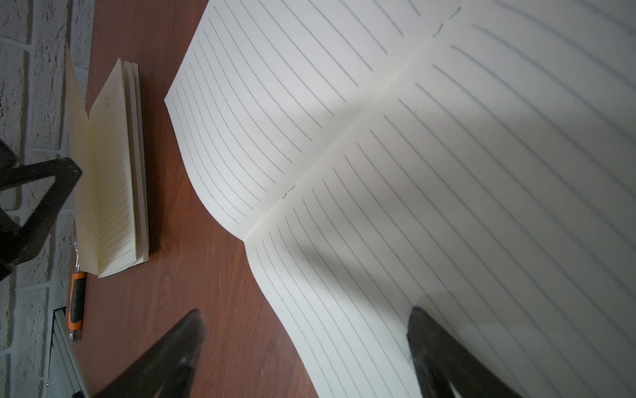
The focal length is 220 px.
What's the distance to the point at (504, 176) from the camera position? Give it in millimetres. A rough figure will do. about 79 mm
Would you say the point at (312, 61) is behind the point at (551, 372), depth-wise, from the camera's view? yep
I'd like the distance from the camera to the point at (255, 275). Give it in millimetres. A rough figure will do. about 152 mm
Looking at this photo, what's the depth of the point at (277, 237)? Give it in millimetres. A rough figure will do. about 139 mm
